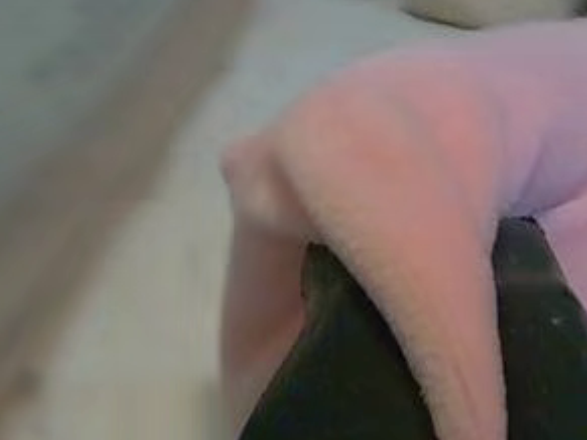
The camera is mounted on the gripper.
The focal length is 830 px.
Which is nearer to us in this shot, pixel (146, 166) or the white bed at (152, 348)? the white bed at (152, 348)
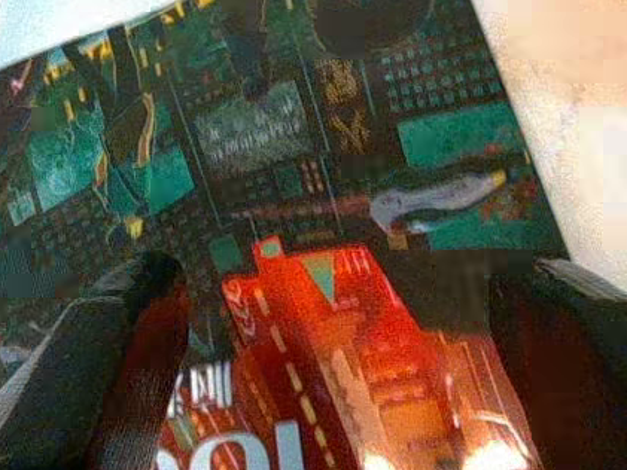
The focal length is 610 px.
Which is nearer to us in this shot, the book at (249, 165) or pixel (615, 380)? pixel (615, 380)
